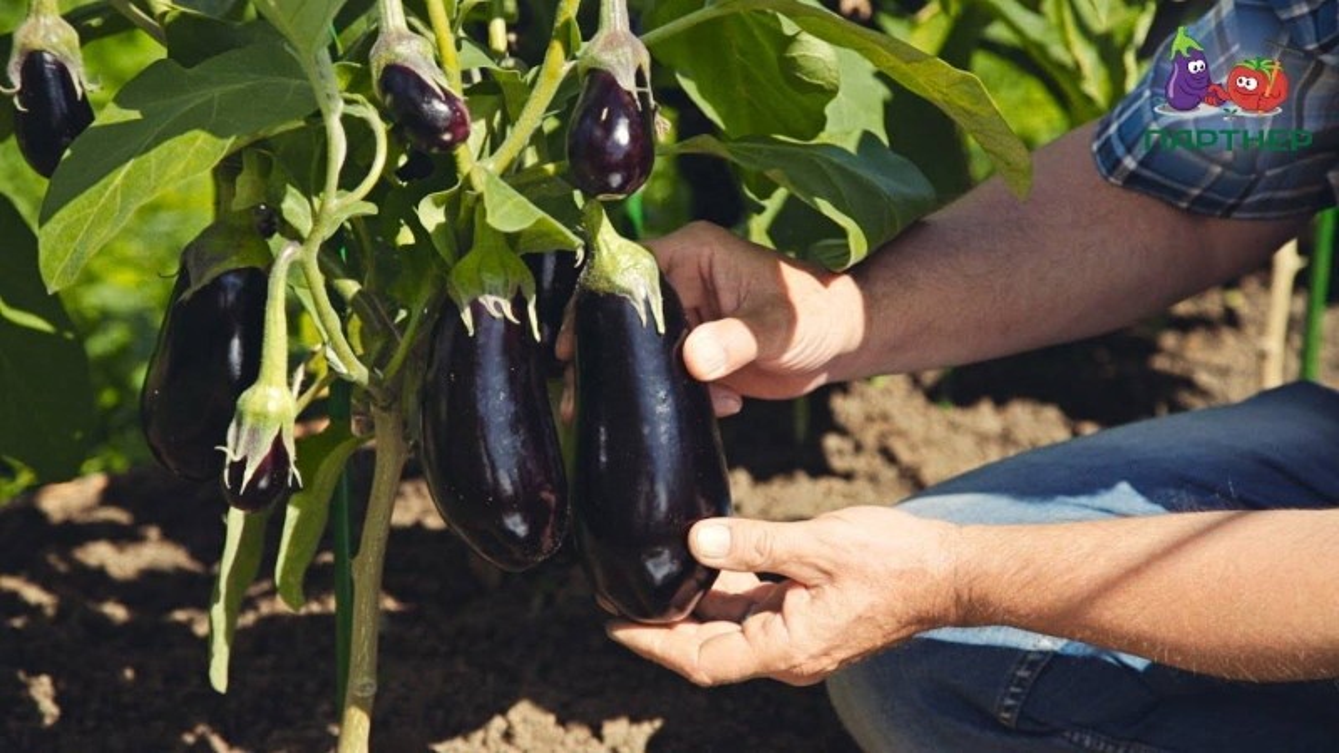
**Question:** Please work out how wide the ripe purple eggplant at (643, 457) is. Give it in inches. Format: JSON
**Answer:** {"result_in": 2.7}

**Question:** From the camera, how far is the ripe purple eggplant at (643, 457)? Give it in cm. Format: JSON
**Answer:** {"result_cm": 137.3}

